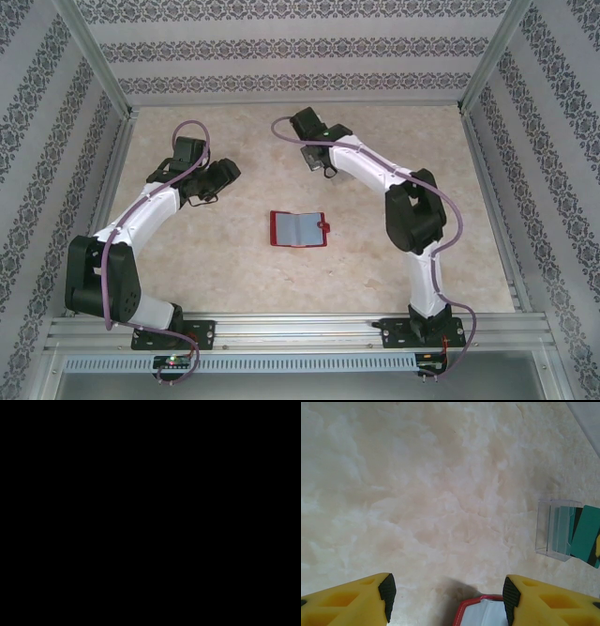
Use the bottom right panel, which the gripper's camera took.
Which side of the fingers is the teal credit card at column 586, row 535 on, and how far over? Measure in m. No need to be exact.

Right 0.22m

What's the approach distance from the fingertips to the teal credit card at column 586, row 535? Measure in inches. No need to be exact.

7in

